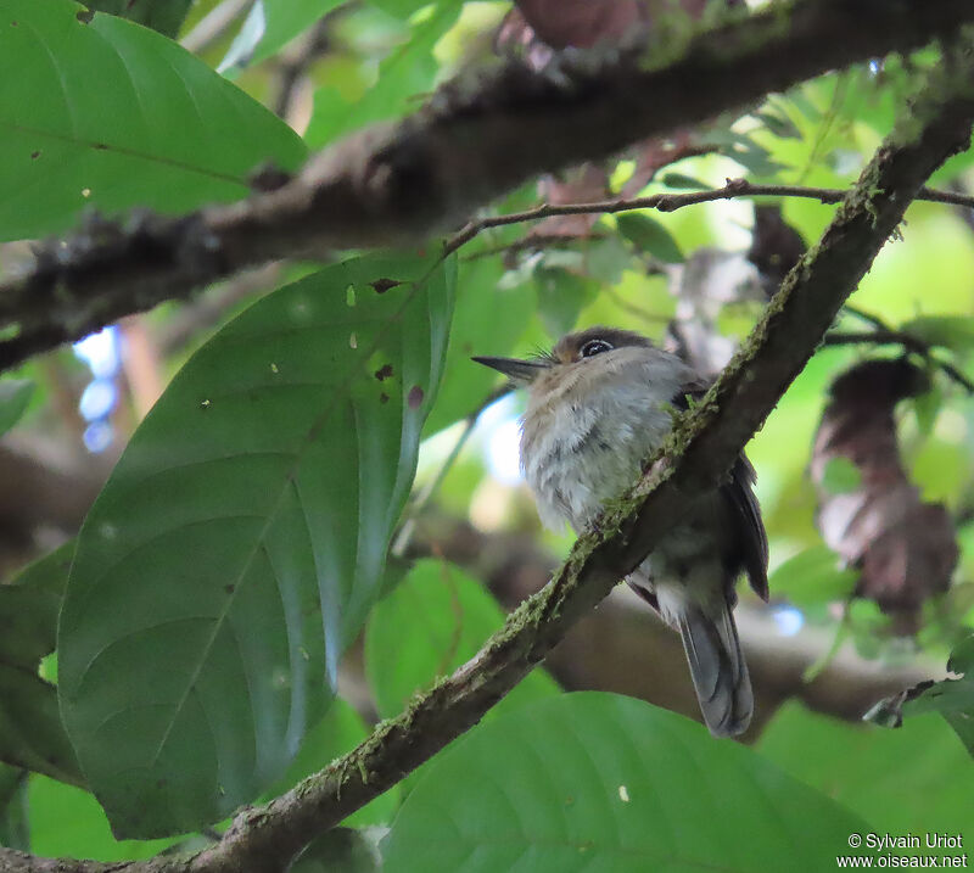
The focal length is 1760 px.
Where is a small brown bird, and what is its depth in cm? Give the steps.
Location: (609, 455)
Edge pixels: (561, 339), (751, 711)
Apparent size = √((751 − 561)² + (711 − 339)²) = 418 px
Actual size ≈ 13.6 cm
Depth = focal length × actual size / apparent size = 1760 × 13.6 / 418 = 57.3 cm
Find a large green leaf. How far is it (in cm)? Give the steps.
Location: (248, 543)
Edge pixels: (112, 826), (385, 256)
Apparent size = √((385 − 112)² + (826 − 256)²) = 632 px
Actual size ≈ 15.6 cm
Depth = focal length × actual size / apparent size = 1760 × 15.6 / 632 = 43.4 cm
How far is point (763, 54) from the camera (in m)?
0.29
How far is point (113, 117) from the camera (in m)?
0.42
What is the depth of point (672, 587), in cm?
58.1
